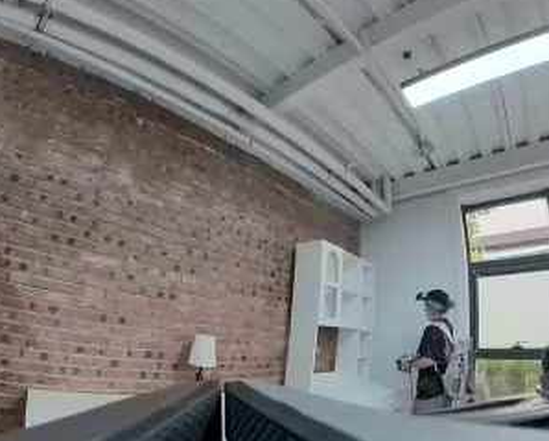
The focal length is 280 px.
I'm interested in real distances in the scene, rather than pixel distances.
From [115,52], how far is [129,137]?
1.618ft

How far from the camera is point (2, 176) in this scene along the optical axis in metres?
0.929

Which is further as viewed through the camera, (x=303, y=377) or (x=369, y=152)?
(x=369, y=152)

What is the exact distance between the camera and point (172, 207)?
1.608 m

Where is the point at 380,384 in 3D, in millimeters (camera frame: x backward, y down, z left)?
(-2556, 1652, -1150)

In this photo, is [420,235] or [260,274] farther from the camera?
[420,235]

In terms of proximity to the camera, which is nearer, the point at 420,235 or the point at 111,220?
the point at 111,220

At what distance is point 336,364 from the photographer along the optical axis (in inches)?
95.59

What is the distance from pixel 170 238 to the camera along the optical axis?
155.8 cm

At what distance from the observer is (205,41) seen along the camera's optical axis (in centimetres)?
163.0

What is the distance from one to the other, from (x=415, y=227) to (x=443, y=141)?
37.20 inches

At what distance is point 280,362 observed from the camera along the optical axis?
2033mm

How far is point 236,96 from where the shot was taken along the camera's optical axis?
1613 mm

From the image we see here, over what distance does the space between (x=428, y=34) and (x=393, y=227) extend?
84.33 inches

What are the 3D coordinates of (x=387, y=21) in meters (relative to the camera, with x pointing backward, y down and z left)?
(-1.455, -1.169, -0.699)

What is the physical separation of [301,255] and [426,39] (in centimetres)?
175.6

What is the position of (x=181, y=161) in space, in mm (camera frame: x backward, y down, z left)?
(-1729, -396, 597)

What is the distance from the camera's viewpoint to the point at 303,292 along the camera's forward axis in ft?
6.909

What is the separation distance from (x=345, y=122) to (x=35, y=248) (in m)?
2.408

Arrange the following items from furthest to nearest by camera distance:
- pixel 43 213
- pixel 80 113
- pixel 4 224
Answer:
pixel 80 113
pixel 43 213
pixel 4 224

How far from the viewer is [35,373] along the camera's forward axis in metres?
0.859

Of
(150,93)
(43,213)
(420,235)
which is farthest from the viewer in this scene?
(420,235)

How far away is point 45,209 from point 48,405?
0.910m
